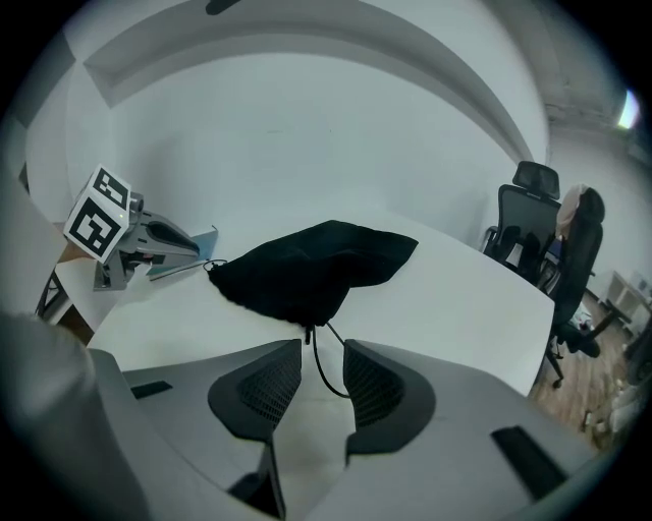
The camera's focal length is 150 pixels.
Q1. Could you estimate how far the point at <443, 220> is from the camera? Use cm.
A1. About 72.5 centimetres.

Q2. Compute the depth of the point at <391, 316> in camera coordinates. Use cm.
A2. About 17.1 centimetres.

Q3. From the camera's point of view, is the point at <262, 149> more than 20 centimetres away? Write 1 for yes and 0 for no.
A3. 1

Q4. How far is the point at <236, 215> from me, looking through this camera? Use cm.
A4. About 44.5 centimetres.

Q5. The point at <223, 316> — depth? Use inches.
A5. About 6.6 inches.

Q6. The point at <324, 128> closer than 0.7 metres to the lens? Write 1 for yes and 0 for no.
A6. 1

